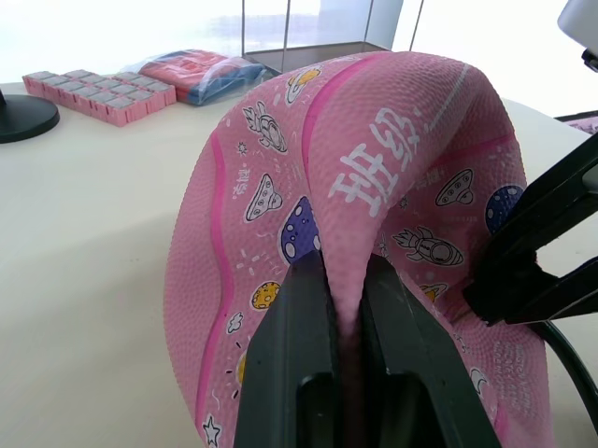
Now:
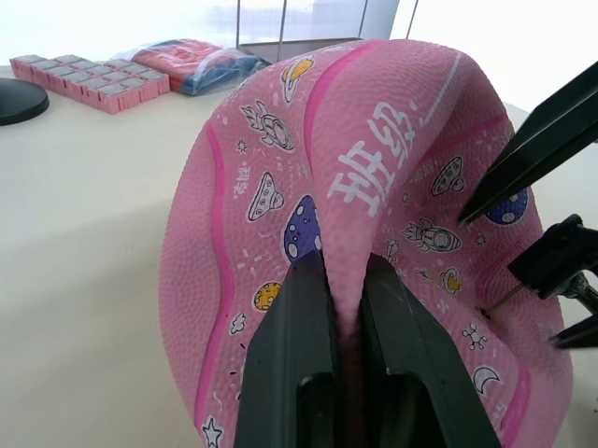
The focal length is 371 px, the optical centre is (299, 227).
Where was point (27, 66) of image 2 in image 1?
[39, 83]
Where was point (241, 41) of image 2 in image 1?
[246, 49]
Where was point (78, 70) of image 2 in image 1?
[87, 84]
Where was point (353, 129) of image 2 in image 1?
moved
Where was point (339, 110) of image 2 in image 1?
moved
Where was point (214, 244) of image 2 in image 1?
moved
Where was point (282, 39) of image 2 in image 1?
[286, 46]
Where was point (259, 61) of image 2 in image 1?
[264, 68]
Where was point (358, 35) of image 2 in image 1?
[363, 38]
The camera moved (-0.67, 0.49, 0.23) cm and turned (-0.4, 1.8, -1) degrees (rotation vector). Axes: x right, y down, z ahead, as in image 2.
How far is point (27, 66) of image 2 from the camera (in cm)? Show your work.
Same point in image 1: (39, 83)
Lens distortion: small
Corrected for the turn = (39, 83) rotated by (0.4, -1.8, 1) degrees = (23, 72)
Disparity in y = 72 - 66 = 6 px, too small to triangulate
Depth by eye ≈ 39.2 cm
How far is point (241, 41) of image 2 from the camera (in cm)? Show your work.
Same point in image 1: (246, 49)
Lens distortion: small
Corrected for the turn = (246, 49) rotated by (0.4, -1.8, 1) degrees = (237, 44)
Disparity in x = 237 - 241 = -4 px, too small to triangulate
Depth by eye ≈ 59.6 cm
